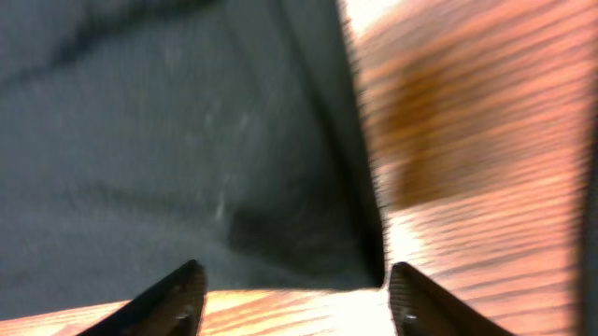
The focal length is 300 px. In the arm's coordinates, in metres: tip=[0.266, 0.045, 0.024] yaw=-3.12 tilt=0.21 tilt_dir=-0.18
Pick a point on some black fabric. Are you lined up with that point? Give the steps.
Black fabric: pixel (183, 153)
Where the gripper would land: (313, 220)
Offset right in the image ≈ -0.055 m
Offset up in the image ≈ 0.024 m
Image right, in the arm's axes = (cos(yaw), sin(yaw)) = (cos(-3.12), sin(-3.12)) = (-1.000, -0.022)
Image up, in the arm's axes = (-sin(yaw), cos(yaw)) = (0.022, -1.000)
Move = offset right · image right + offset up · image up = -0.055 · (-1.000, -0.022) + 0.024 · (0.022, -1.000) = (0.056, -0.023) m
Target = tip + move = (0.266, 0.045) + (0.056, -0.023) = (0.322, 0.022) m
Distance to move = √(0.056² + (-0.023)²) = 0.061 m
Lined up (within 0.02 m)? 0.061 ≥ 0.02, so no
